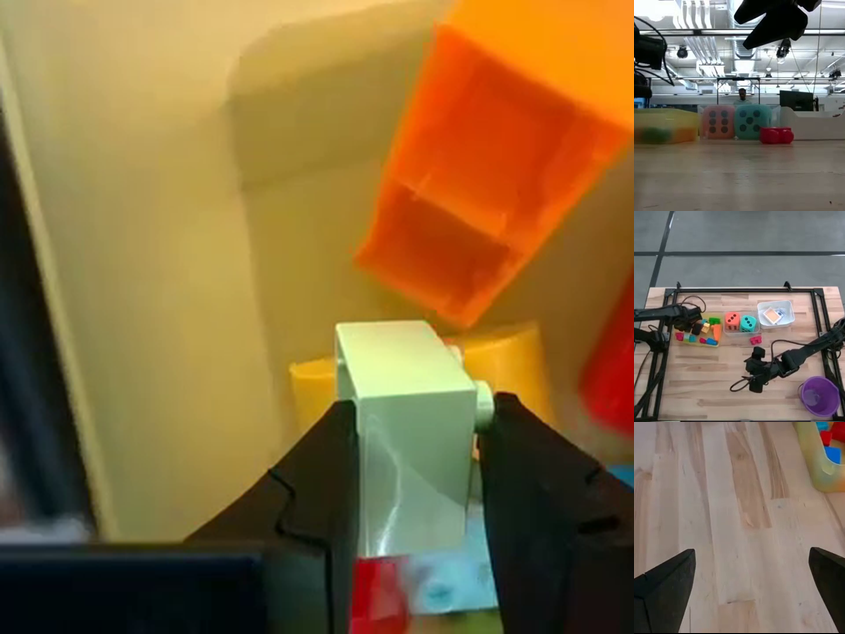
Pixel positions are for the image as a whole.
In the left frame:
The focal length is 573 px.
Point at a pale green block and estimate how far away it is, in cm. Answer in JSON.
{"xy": [400, 432], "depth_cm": 9.1}
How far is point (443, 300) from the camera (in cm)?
12.2
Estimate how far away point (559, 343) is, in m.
0.141
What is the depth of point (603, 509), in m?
0.064
